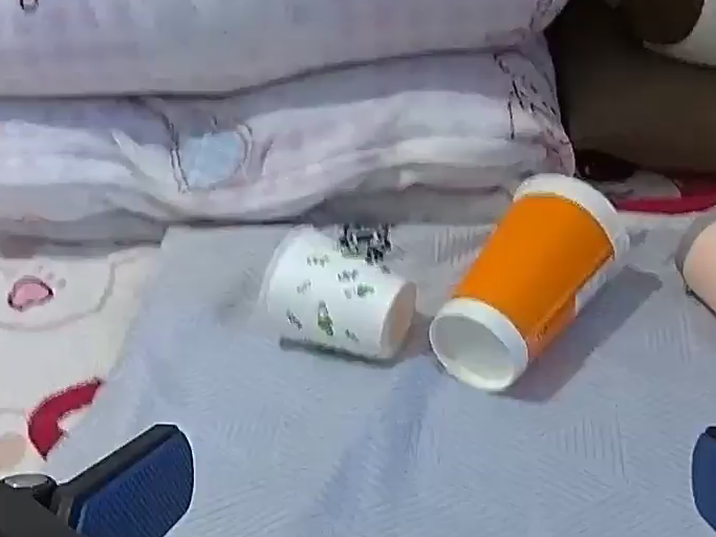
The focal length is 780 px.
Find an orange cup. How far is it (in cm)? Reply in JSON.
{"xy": [556, 249], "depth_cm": 48.4}
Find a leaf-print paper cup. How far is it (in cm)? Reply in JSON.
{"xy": [322, 296], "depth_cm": 47.2}
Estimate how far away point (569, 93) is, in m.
0.70
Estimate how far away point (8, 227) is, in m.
0.60
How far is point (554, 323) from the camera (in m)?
0.47
